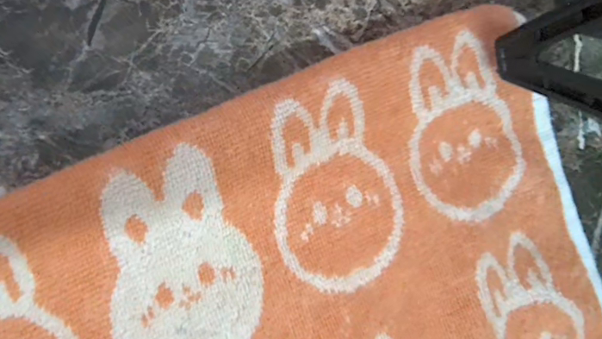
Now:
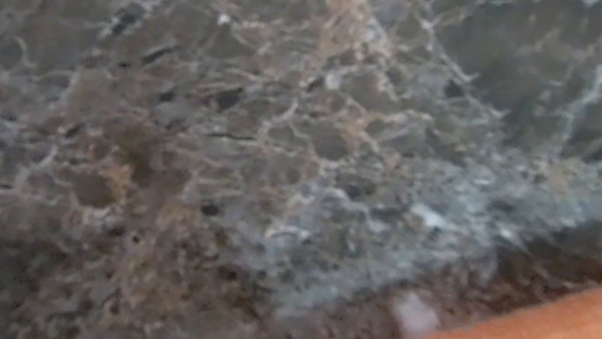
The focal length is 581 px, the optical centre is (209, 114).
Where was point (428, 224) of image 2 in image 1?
out of view
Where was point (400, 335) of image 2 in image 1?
out of view
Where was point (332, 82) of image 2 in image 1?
out of view
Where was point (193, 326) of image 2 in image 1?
out of view
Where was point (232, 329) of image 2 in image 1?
out of view
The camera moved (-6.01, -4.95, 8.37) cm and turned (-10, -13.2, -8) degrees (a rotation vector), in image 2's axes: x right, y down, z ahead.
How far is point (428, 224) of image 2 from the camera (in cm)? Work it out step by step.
In image 1: out of view, so can't triangulate
Estimated depth ~ 10.1 cm
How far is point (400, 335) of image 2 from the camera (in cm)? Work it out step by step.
In image 1: out of view, so can't triangulate
Estimated depth ~ 10.2 cm
